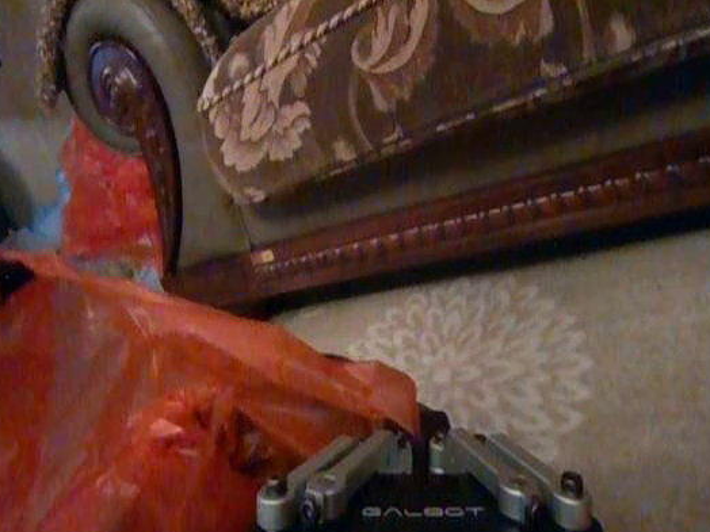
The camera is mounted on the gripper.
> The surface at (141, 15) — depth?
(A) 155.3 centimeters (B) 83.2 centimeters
B
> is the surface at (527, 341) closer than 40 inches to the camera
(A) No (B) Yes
B
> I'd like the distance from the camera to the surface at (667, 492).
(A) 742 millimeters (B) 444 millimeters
B
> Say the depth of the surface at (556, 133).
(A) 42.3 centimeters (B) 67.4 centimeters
B
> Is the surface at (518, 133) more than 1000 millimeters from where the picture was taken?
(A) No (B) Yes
A
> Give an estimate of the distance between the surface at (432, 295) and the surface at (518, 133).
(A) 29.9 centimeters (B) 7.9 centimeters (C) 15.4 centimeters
A
